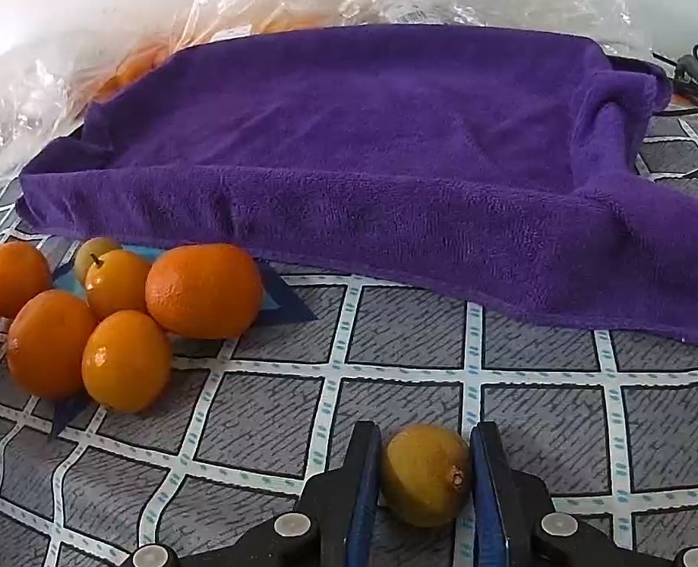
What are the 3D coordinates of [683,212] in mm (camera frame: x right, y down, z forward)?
(102, -24, 117)

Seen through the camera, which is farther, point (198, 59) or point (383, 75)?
point (198, 59)

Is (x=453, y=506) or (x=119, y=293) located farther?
(x=119, y=293)

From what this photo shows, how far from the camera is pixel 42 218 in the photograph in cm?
24.6

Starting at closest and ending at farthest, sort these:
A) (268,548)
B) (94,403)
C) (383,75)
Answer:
(268,548) → (94,403) → (383,75)

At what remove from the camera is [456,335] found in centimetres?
14.6

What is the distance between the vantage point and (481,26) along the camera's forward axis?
0.276m

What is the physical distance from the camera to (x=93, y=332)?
15.5 centimetres

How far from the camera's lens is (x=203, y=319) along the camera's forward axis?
14.6cm

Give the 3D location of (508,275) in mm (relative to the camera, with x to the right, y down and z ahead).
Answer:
(50, -3, 142)

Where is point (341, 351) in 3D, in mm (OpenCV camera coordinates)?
(-3, 22, 150)

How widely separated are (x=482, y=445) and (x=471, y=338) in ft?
0.169

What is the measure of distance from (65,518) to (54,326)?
0.214 feet

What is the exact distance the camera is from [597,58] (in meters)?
0.227

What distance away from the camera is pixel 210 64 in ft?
1.145

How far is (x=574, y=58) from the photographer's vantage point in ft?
0.805

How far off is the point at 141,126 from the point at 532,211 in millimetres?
295

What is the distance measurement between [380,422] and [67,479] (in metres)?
0.110

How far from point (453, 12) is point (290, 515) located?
1.156 feet

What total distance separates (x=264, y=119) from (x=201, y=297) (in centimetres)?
17.1

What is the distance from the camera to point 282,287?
0.579ft

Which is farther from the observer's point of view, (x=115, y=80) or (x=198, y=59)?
(x=115, y=80)

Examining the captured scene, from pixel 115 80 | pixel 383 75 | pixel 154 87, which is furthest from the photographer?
pixel 115 80
